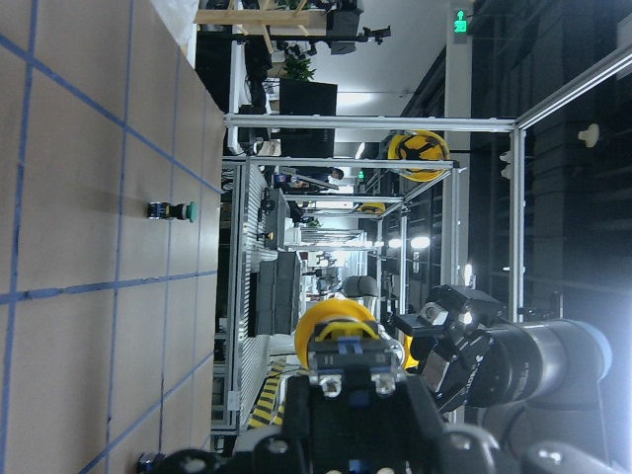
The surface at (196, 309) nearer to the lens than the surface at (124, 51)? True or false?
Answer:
false
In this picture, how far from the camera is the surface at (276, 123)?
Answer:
about 145.2 cm
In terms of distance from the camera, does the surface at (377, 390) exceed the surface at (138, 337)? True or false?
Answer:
false
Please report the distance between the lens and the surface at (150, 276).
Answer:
about 90.1 cm
